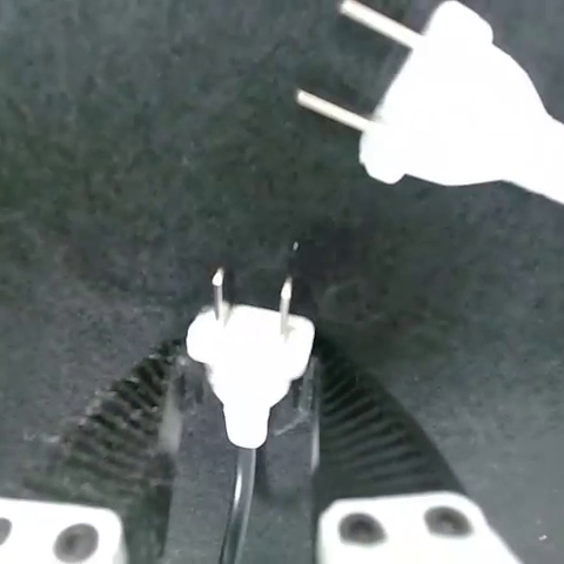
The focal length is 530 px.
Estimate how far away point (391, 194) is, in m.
0.086
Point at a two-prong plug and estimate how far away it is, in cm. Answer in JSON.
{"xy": [246, 341], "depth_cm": 9.8}
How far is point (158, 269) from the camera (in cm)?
9.5
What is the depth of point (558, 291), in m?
0.100
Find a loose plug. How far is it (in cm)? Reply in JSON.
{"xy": [475, 112], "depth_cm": 7.3}
